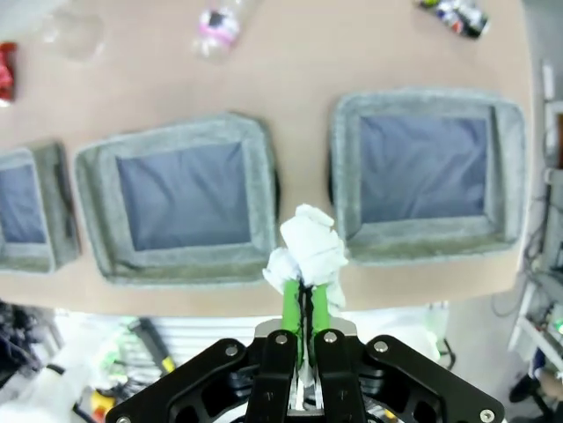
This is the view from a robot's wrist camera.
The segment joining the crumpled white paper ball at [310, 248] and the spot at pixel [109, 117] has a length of 463mm.
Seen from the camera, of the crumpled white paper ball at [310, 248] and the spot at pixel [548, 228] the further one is the spot at pixel [548, 228].
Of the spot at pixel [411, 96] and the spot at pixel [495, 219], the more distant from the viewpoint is the spot at pixel [495, 219].
